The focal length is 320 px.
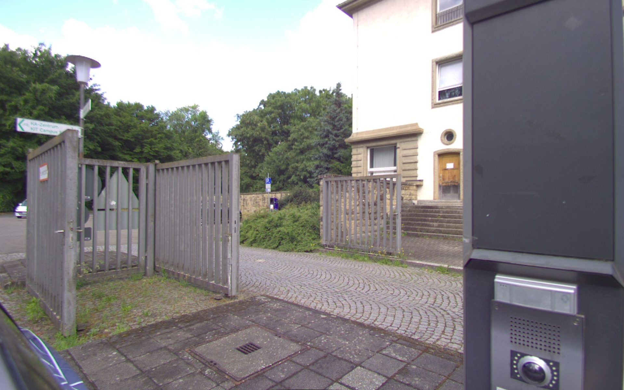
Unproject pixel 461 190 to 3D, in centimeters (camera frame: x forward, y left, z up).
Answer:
(1424, -679, 13)

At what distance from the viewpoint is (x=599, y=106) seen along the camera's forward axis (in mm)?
11225

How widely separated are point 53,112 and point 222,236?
4498 cm

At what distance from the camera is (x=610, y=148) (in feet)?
36.2

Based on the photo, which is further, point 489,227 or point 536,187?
point 536,187

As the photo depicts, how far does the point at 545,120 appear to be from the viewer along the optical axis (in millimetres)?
12212

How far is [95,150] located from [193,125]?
3085 cm

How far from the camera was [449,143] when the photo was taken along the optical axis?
14.6 meters

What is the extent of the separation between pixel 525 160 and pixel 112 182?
1404 cm

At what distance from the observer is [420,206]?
535 inches

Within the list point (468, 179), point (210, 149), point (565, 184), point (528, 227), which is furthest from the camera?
point (210, 149)

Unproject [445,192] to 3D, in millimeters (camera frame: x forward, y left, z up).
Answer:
(14888, -6354, 78)

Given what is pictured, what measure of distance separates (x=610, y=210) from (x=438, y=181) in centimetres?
618

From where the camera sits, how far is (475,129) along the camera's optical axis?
45.5 ft

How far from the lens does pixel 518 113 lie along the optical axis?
1284 cm

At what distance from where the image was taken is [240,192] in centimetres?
488

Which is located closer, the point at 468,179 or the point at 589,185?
the point at 589,185

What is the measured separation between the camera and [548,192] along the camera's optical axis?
39.9 feet

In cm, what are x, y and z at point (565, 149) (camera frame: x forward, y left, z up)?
(1186, -943, 159)

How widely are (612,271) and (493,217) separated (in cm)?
454

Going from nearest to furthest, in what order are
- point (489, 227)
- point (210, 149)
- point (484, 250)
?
point (484, 250) → point (489, 227) → point (210, 149)

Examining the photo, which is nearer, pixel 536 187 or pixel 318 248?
pixel 318 248

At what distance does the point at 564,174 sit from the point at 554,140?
4.12ft
